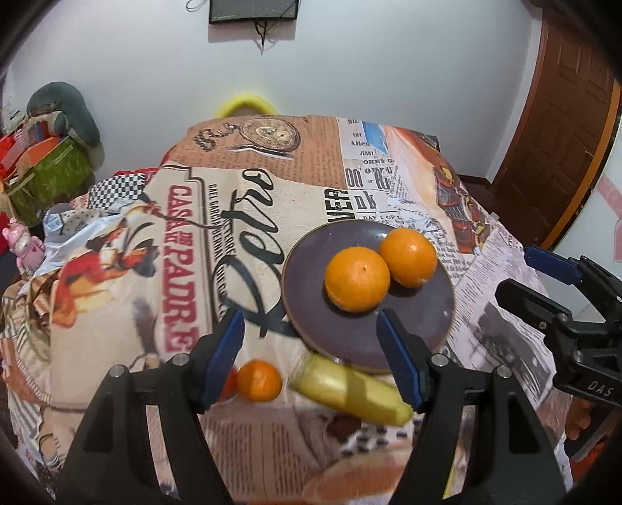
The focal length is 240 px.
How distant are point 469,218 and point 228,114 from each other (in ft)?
3.746

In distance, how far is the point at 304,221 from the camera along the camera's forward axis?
0.336 meters

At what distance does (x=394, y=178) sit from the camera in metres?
0.437

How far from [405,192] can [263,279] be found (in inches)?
12.56

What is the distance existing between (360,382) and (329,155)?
1.377 feet

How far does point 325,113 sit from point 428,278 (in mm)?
1219

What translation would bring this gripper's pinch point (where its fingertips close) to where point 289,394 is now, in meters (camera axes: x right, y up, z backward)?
(-0.018, -0.090, -0.049)

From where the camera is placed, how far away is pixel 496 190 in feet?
5.512

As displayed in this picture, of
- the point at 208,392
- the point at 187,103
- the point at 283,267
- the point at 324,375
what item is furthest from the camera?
the point at 187,103

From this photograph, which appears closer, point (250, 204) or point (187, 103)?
point (250, 204)

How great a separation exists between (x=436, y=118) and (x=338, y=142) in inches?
50.77

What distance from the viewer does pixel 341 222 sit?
305 mm

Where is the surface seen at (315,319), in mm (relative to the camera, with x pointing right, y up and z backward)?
(4, -66, -221)

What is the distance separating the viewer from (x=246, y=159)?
37.8 centimetres

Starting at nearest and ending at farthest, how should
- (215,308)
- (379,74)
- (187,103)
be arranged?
1. (215,308)
2. (187,103)
3. (379,74)

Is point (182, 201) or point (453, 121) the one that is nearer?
point (182, 201)

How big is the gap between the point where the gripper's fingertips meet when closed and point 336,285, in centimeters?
8.9

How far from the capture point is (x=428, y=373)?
0.222 feet

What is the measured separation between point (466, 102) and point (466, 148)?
423 mm

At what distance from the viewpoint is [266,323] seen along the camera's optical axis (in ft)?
0.712

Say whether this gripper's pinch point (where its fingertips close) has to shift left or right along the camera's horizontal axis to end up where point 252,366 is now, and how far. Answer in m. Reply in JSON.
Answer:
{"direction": "left", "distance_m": 0.046}

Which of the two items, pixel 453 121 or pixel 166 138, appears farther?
pixel 453 121

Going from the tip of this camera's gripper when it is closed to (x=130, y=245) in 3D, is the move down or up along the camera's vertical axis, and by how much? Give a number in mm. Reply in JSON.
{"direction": "up", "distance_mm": 40}

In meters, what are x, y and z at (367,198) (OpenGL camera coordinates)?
(0.093, 0.087, -0.387)

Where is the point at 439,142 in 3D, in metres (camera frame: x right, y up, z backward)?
(0.937, 0.786, -1.435)

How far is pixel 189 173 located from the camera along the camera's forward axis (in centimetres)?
34.5

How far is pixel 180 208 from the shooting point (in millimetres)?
302
